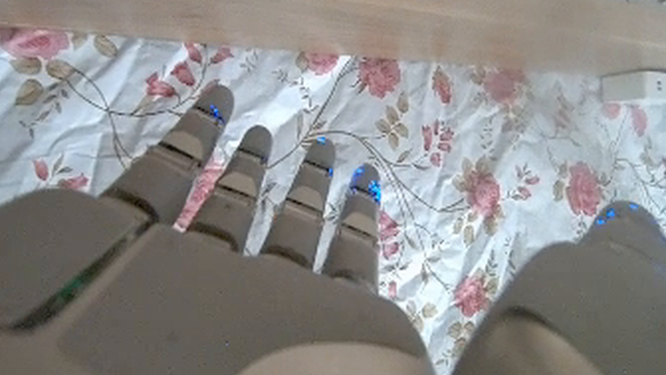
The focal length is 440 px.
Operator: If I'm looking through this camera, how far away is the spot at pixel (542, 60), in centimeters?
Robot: 61.5 centimeters
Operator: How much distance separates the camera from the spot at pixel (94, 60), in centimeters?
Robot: 41.8 centimeters
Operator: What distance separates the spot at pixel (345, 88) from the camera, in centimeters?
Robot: 53.9 centimeters
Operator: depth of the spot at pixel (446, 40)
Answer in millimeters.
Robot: 484 millimeters
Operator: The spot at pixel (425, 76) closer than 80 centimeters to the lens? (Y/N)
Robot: Y
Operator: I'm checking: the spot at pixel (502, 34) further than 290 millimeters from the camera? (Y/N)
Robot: Y
